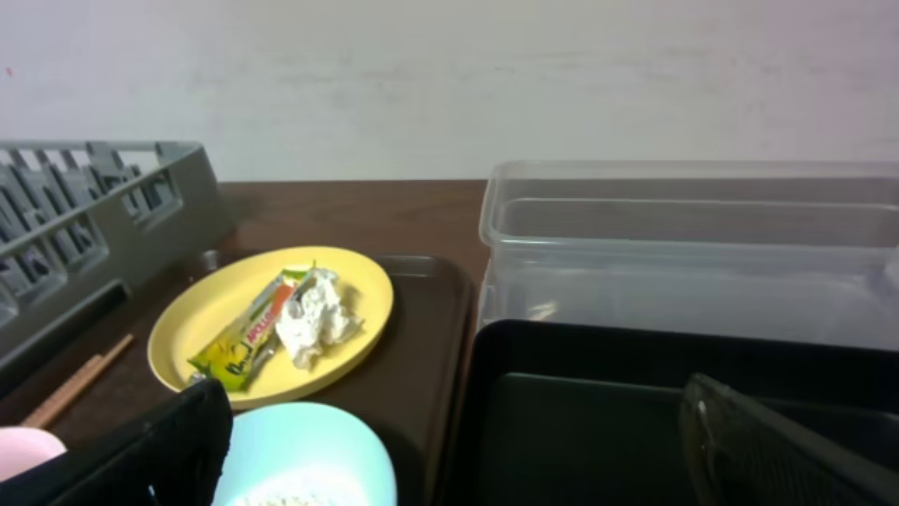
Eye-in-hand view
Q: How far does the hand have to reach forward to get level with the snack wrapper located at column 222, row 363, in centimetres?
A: Roughly 18.6 cm.
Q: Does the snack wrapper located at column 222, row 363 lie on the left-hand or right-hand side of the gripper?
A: Left.
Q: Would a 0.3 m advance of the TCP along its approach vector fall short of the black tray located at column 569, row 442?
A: No.
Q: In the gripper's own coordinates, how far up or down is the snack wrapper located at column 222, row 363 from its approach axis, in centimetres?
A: Down 13.5 cm.
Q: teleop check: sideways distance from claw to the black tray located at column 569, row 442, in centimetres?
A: Right 7.4 cm.
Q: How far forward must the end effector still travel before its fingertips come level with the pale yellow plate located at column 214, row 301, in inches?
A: Roughly 10.6 in.
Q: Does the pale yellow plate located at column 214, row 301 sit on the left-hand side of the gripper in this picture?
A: Yes.
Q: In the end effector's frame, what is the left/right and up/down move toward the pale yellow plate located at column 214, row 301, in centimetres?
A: Left 20.4 cm and down 13.4 cm.
